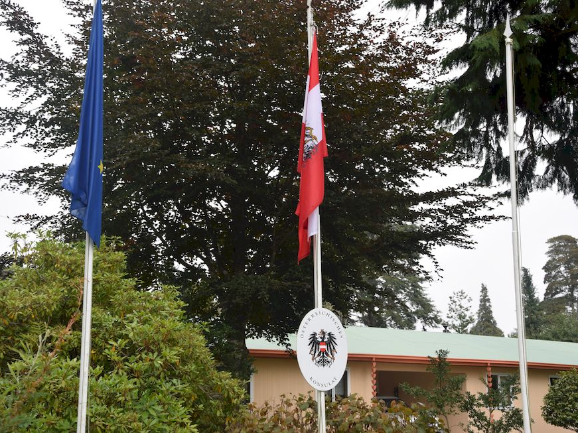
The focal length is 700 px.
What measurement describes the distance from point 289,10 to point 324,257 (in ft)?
22.1

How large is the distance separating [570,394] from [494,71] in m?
10.6

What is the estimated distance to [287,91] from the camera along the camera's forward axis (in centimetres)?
1836

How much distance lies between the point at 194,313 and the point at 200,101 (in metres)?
5.57

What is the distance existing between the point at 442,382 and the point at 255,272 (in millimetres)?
6379

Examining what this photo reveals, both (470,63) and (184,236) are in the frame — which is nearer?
(470,63)

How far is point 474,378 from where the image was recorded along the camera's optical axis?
25172 millimetres

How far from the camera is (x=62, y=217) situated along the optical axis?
65.0ft

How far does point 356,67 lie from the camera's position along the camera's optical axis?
18613 millimetres

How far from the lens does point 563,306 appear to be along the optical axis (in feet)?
204

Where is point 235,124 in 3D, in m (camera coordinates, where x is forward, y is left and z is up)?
(19.29, 1.46, 2.54)

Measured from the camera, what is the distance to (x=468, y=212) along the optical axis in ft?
66.6

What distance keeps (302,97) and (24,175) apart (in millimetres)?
8259

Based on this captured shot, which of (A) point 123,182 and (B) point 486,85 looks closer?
(B) point 486,85

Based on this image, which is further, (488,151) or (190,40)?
(190,40)

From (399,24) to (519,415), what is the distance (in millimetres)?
11279

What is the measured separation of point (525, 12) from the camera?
535 inches

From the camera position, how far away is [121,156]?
54.8 feet

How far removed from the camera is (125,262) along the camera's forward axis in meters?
10.7

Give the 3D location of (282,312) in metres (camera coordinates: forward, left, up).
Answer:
(19.25, 0.18, -2.65)

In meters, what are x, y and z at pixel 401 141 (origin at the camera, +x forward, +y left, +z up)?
(19.20, -3.08, 2.06)
